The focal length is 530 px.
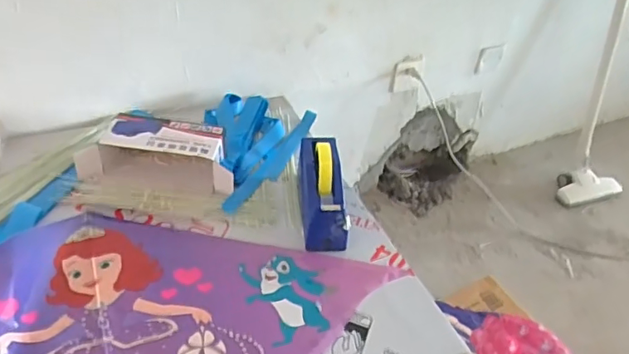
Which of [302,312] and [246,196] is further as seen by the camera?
[246,196]

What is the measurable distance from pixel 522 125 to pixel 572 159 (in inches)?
7.59

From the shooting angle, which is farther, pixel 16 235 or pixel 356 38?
pixel 356 38

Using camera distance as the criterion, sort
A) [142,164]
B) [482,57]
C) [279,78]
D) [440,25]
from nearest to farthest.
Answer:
1. [142,164]
2. [279,78]
3. [440,25]
4. [482,57]

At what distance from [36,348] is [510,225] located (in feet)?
4.247

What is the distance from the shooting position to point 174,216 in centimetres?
91.7

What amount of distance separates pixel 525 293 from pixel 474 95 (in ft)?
1.917

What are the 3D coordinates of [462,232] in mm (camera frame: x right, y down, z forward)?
(425, 158, 1530)

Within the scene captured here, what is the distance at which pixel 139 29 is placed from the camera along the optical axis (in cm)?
102.9

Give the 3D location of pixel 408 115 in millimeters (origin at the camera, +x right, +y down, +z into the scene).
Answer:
(268, -174, 1520)

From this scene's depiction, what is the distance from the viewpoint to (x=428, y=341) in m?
0.779

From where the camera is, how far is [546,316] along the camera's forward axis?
4.572 feet

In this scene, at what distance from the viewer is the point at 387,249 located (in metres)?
0.908

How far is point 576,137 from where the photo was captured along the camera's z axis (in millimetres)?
1699

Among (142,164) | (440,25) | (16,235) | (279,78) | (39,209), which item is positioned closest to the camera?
(16,235)

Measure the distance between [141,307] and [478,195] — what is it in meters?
1.134

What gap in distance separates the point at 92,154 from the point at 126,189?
9.0cm

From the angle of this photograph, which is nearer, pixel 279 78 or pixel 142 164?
pixel 142 164

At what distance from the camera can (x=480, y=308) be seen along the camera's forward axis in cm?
119.8

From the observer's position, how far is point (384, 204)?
162.7 centimetres

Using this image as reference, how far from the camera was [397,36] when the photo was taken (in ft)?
4.368

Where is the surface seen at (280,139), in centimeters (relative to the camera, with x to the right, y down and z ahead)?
(-7.0, -7.9, 111.1)

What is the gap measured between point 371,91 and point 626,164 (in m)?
0.877
